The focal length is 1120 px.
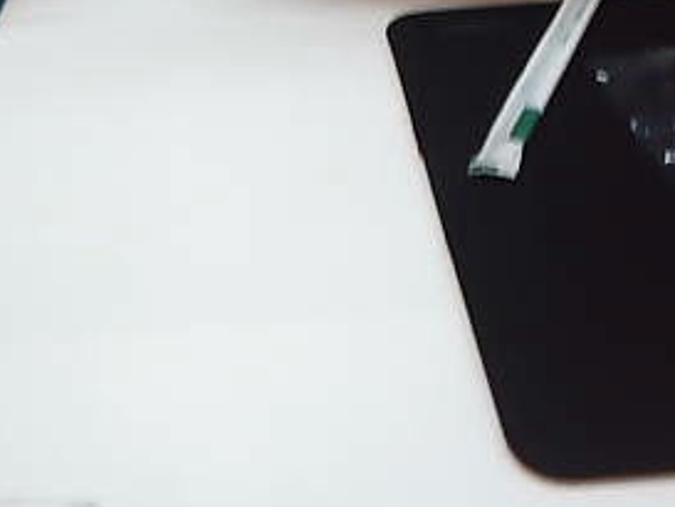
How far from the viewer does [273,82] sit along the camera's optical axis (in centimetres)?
50.7

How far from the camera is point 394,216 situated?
42.7 centimetres

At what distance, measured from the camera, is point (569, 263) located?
39.7 centimetres

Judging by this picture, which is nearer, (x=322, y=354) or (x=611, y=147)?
(x=322, y=354)

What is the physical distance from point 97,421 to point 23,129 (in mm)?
184

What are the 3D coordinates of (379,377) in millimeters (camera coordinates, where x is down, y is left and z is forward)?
(38, -13, 362)

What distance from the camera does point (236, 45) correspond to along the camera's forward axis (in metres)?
0.536

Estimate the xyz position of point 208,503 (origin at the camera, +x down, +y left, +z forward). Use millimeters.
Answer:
(70, 37, 324)

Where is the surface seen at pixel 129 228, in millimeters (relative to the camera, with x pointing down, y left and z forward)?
(-9, 79, 425)

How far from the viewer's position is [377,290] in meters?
0.394

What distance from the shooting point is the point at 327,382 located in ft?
1.183

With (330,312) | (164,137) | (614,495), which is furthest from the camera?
(164,137)

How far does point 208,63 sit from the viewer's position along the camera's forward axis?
1.719 feet

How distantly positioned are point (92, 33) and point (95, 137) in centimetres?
10.2

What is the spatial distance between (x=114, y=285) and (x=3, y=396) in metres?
0.060

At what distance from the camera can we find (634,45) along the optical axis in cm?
50.9

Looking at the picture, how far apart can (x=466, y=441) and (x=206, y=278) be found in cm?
11.2

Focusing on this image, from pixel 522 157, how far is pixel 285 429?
16.2 centimetres

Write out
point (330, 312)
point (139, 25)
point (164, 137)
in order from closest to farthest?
point (330, 312) < point (164, 137) < point (139, 25)

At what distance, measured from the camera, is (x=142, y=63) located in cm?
52.7

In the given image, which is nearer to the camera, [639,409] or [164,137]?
[639,409]

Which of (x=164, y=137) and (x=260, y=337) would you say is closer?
(x=260, y=337)

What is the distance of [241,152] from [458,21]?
142 millimetres
